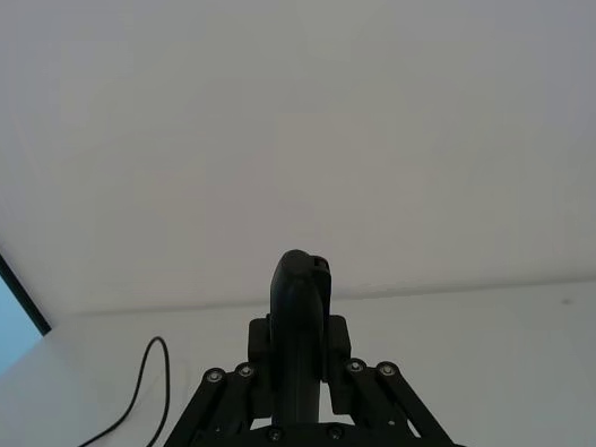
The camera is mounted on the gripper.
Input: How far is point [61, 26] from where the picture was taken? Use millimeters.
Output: 551
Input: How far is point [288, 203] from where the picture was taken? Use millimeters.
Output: 594
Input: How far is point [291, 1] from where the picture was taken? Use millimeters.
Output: 471
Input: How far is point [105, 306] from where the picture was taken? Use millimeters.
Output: 808
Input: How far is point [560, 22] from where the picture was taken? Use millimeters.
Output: 419
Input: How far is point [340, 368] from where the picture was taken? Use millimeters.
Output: 151
